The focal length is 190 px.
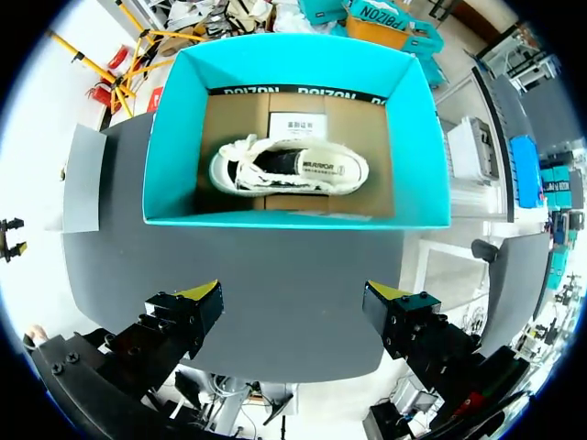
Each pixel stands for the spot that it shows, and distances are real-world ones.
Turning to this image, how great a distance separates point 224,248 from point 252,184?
0.153m

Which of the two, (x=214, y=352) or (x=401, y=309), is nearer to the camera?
(x=401, y=309)

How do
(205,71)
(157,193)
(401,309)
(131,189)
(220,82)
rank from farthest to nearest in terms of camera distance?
(131,189)
(220,82)
(205,71)
(157,193)
(401,309)

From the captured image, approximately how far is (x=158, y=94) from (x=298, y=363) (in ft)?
5.997

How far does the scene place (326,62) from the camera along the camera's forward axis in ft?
0.812

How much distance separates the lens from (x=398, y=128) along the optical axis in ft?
1.000

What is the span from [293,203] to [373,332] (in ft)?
1.108

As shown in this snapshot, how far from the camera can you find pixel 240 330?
1.148 feet

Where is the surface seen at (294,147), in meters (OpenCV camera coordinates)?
(0.000, -0.108, 0.284)

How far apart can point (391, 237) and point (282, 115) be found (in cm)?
32.5

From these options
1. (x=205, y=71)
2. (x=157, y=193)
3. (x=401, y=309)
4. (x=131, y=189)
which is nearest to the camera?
(x=401, y=309)

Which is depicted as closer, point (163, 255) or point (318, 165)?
point (318, 165)

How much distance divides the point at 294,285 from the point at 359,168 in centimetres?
24.0

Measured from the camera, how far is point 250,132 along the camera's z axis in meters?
0.342

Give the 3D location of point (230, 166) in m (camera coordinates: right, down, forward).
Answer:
(-0.100, -0.080, 0.284)

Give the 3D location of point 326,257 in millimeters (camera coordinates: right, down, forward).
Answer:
(59, 73, 350)

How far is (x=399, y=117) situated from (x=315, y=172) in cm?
20.5

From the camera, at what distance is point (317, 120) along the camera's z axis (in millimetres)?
344

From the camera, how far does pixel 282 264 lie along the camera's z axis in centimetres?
34.9

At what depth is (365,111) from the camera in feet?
1.119

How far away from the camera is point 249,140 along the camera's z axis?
0.260 m

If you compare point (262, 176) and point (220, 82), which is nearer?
point (262, 176)

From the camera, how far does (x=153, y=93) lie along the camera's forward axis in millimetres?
1007
